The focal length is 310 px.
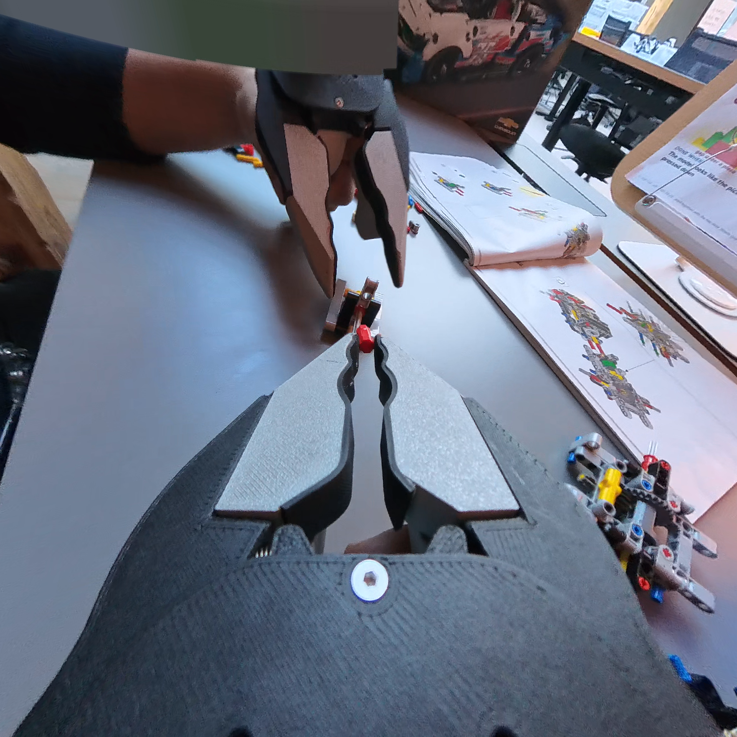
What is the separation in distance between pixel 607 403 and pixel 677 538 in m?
0.100

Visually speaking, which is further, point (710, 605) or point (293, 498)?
point (710, 605)

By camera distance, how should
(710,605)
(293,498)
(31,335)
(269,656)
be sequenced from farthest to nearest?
(31,335), (710,605), (293,498), (269,656)

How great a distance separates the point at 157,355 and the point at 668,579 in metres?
0.303

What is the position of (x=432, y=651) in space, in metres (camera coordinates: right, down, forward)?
(0.009, 0.039, 0.043)

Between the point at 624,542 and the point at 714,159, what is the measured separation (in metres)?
0.427

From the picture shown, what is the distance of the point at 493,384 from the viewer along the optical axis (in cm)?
23.6

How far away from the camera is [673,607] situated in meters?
0.172

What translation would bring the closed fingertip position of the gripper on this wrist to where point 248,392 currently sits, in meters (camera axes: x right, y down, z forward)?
(-0.072, 0.028, 0.033)

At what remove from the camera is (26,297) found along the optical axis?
324mm

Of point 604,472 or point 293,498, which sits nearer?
point 293,498

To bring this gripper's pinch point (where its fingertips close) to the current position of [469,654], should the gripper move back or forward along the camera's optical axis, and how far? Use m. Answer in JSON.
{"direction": "back", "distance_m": 0.110}

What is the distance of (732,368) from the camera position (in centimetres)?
33.4

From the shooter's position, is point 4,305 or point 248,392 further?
point 4,305

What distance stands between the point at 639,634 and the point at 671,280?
0.550 meters

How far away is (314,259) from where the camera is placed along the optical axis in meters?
0.199

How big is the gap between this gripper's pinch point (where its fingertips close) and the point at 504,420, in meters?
0.128

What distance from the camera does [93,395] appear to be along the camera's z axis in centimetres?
16.4

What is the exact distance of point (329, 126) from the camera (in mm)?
200

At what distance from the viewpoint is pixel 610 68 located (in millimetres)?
1588

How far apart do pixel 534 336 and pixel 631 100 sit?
6.956 feet

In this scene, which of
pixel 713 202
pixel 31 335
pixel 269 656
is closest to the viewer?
pixel 269 656

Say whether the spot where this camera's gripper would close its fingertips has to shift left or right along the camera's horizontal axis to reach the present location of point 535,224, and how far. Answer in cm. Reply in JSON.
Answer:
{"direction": "right", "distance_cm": 19.8}

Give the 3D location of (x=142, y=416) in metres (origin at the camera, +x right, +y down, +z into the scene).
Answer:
(-0.120, 0.025, 0.164)

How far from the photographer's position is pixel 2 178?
692mm

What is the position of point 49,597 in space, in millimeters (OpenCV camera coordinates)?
(-122, 87, 118)

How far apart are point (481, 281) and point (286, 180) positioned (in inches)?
8.18
